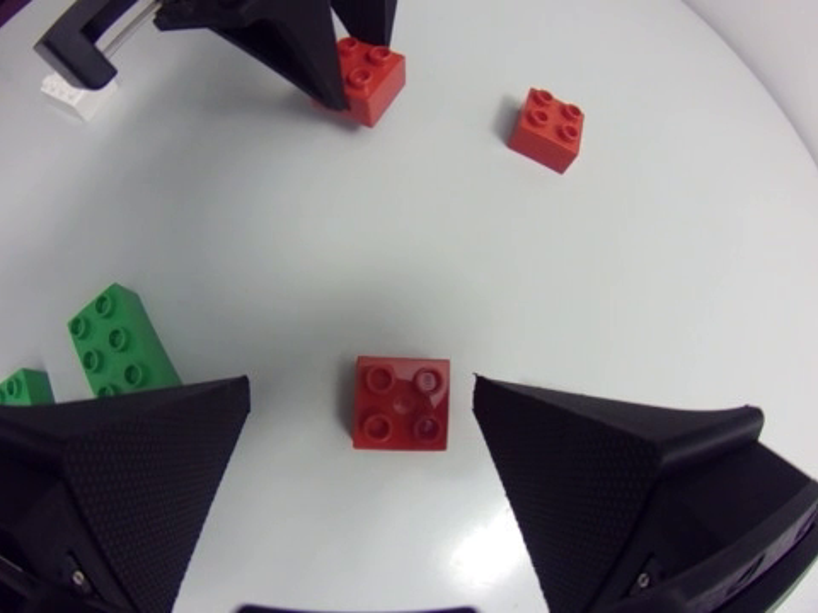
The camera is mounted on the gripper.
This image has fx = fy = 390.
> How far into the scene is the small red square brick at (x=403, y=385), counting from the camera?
about 12.5 cm
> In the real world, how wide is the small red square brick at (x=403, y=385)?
about 3.1 cm
